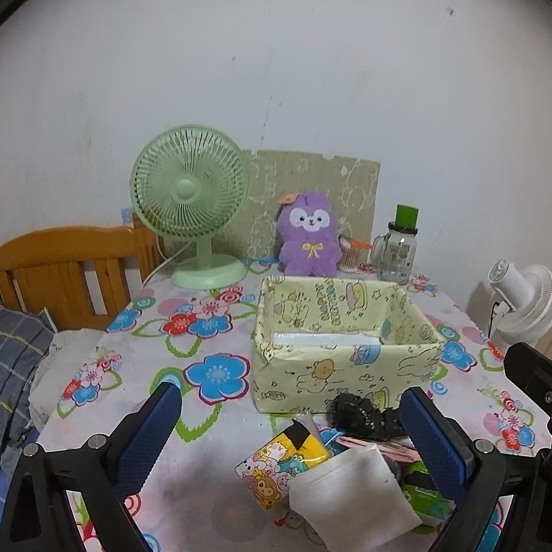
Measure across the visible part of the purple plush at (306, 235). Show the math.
True size ≈ 12.9 cm
Opposite edges: (280, 237), (337, 233)
Size in pixels = √((337 - 280)² + (237 - 233)²) = 57 px
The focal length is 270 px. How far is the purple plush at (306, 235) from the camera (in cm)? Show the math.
Distance from the camera = focal length · true size / size in pixels = 270 · 12.9 / 57 = 61.1 cm
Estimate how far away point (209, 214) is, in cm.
43.5
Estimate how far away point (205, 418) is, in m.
0.27
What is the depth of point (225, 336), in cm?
40.5
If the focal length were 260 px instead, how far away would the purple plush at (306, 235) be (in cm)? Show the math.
Distance from the camera = focal length · true size / size in pixels = 260 · 12.9 / 57 = 58.8 cm
